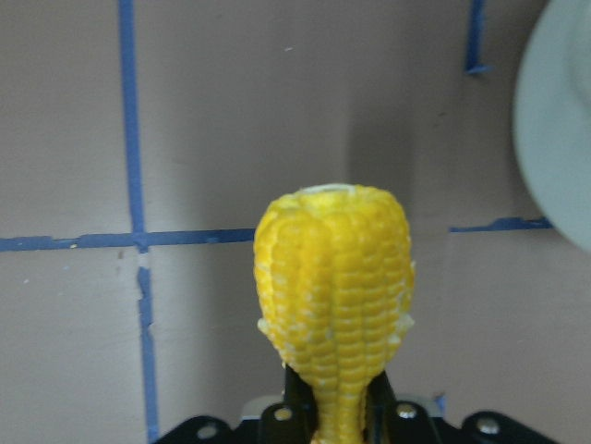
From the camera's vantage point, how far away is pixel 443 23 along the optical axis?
0.31 meters

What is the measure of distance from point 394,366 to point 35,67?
0.35 meters

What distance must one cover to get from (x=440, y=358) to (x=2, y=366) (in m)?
0.35

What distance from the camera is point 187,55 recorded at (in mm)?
299

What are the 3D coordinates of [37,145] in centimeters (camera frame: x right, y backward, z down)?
(-18.5, -30.1, -5.3)

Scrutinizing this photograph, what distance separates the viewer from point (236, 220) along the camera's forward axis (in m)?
0.32

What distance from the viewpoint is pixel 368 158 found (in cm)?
32.3

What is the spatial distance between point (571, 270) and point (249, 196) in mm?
273

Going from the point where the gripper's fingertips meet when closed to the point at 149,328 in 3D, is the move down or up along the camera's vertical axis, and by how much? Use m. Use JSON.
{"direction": "down", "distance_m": 0.025}

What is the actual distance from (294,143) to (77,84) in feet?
0.51

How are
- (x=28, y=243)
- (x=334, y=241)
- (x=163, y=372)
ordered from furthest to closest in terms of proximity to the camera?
(x=163, y=372), (x=28, y=243), (x=334, y=241)

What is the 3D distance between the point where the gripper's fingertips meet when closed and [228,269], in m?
0.18

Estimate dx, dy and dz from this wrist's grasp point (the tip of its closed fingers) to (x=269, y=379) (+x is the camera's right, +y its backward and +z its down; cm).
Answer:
(-3.7, -19.0, 7.1)

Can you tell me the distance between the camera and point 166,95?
0.30m

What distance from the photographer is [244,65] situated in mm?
303

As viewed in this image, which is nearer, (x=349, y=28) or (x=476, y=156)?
(x=349, y=28)

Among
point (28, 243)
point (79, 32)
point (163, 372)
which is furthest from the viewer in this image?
point (163, 372)

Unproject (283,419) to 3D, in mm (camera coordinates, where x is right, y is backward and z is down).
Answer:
(-4, -115, 53)

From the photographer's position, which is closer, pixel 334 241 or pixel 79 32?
pixel 334 241

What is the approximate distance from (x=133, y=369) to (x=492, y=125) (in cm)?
33.8

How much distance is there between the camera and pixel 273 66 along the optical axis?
30.5 centimetres

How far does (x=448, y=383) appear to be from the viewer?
0.36 meters

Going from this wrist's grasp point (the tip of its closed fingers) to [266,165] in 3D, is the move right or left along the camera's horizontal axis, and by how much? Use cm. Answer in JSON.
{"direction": "left", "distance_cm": 3.6}

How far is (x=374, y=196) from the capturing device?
0.486 feet

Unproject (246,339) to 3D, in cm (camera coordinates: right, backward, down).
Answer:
(-4.3, -34.2, 9.5)

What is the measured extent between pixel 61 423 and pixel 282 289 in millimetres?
303

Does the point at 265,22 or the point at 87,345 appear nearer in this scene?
the point at 265,22
